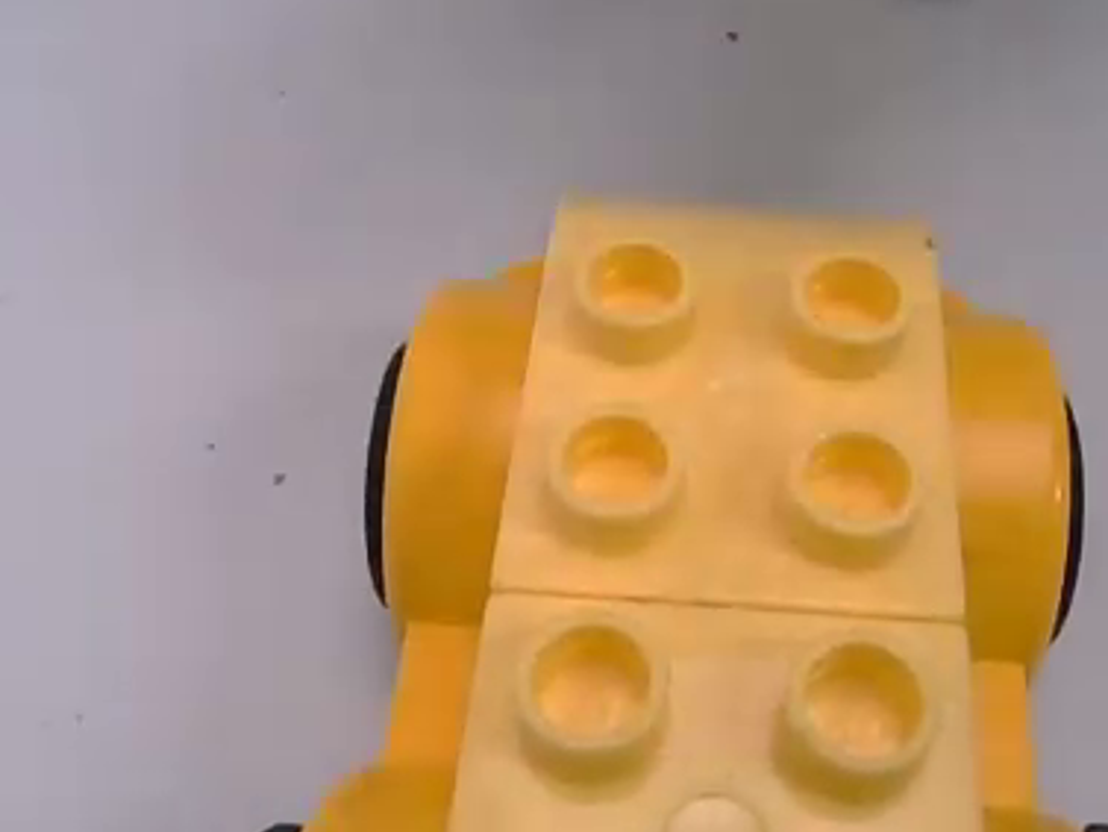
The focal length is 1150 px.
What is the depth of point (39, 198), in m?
0.147
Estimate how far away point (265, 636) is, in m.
0.116
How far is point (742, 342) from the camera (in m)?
0.087
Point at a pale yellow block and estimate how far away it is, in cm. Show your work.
Position in the image: (730, 439)
Edges: (523, 394), (949, 423)
Size in pixels = √((949 - 523)² + (423 - 394)²) = 427 px
Actual size ≈ 3.1 cm
Depth = focal length · actual size / size in pixels = 1150 · 3.1 / 427 = 8.3 cm
